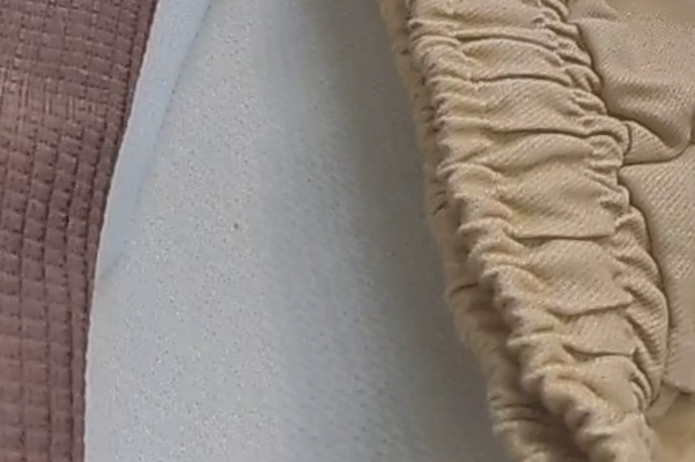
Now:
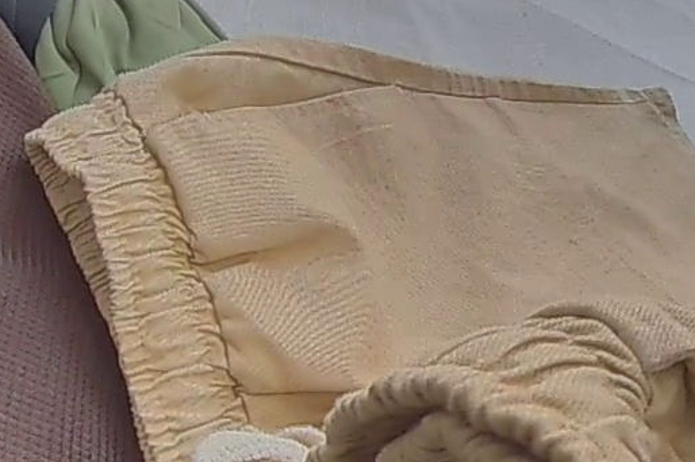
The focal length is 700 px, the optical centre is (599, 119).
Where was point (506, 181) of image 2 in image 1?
out of view
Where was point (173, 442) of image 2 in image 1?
out of view
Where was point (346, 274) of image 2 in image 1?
out of view
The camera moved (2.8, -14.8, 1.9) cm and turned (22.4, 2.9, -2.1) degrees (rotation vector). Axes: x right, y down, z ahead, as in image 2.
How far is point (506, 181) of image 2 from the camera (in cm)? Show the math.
Match in image 1: out of view, so can't triangulate
Estimated depth ≈ 35.7 cm
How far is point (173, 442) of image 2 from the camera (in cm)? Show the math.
Match in image 1: out of view, so can't triangulate
Estimated depth ≈ 15.6 cm
